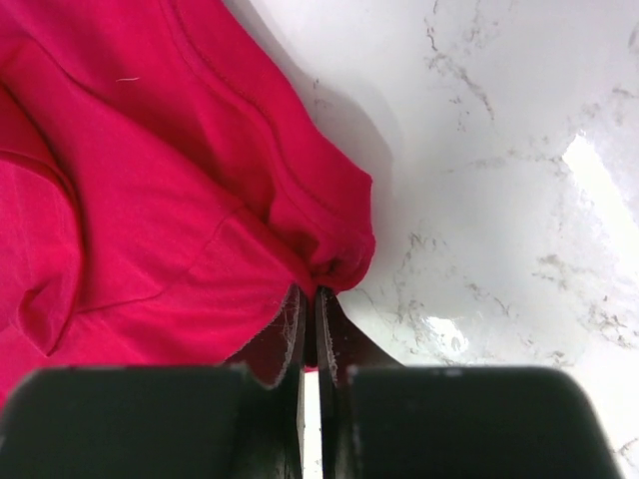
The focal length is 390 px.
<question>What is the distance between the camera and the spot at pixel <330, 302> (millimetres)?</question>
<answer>About 122 millimetres</answer>
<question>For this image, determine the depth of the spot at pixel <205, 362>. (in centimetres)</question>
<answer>About 18.3 centimetres</answer>
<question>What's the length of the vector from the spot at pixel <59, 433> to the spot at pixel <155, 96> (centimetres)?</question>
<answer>About 14.5 centimetres</answer>
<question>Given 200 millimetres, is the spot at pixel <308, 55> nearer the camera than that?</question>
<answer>Yes</answer>
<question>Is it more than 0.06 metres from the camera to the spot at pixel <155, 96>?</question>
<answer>Yes</answer>
